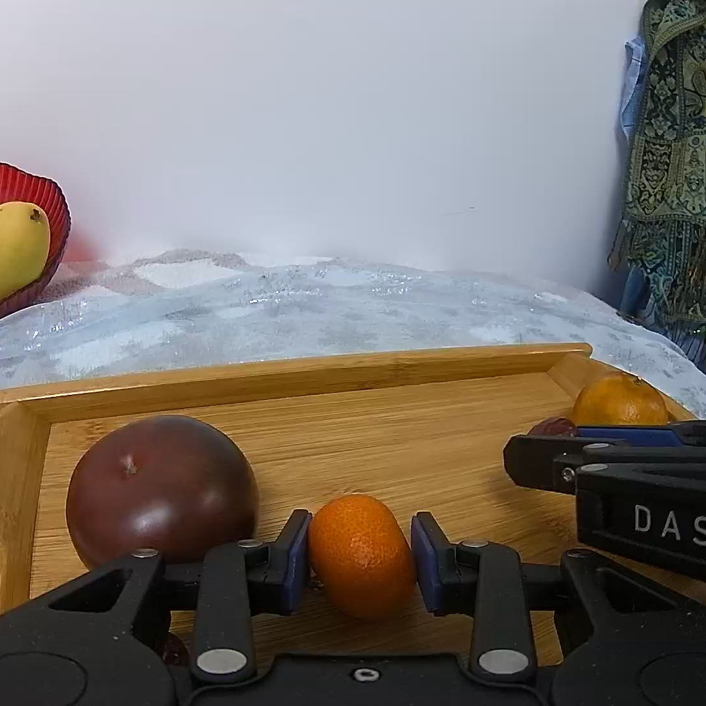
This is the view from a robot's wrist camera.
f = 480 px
To fit around the small orange kumquat at (362, 555), the fingers should spread 1.1 inches.
From the small orange kumquat at (362, 555) to the dark passion fruit at (162, 489) it is 2.4 inches.
Ranking the dark passion fruit at (162, 489) and the wooden tray at (303, 386) by depth, the farther comes out as the wooden tray.
